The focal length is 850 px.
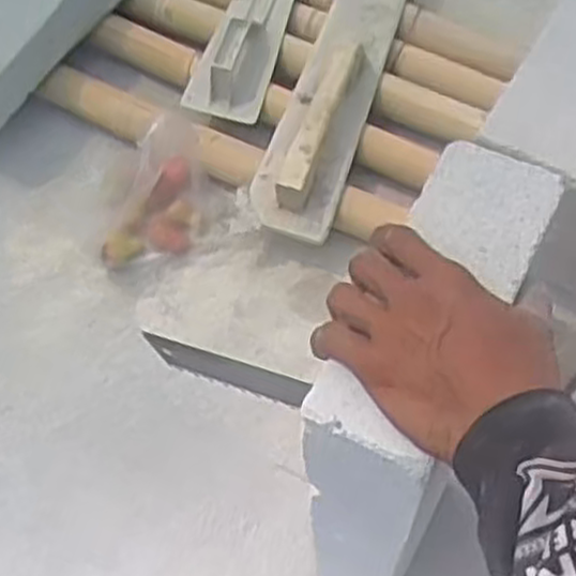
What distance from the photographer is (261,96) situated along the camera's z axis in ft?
3.94

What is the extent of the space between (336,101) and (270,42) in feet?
0.58

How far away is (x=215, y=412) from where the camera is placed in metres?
1.07

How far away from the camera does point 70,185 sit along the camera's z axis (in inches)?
46.05

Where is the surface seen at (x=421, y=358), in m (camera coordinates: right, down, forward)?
(0.064, 0.034, 0.407)

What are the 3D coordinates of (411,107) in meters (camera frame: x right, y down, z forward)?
(0.181, -0.264, 1.259)

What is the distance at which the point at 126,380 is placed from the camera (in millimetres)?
1087

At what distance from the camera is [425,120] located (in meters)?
1.28

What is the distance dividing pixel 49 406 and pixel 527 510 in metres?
0.82

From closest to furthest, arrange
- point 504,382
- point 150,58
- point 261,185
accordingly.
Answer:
point 504,382 → point 261,185 → point 150,58

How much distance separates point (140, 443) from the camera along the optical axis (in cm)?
104.8

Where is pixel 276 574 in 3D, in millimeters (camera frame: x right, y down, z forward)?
(-13, 341, 994)

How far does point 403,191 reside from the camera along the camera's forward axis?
1.19 meters

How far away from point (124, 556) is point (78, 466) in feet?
0.41

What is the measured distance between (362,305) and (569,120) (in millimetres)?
328

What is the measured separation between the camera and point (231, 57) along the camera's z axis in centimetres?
118.3

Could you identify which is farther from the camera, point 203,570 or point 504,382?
point 203,570

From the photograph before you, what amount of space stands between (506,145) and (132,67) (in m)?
0.71

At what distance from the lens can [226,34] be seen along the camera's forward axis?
46.30 inches

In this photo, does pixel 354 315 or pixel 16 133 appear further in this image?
pixel 16 133

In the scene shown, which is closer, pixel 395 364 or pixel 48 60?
pixel 395 364

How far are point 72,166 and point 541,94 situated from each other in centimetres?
70.2

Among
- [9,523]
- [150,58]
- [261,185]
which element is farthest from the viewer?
[150,58]
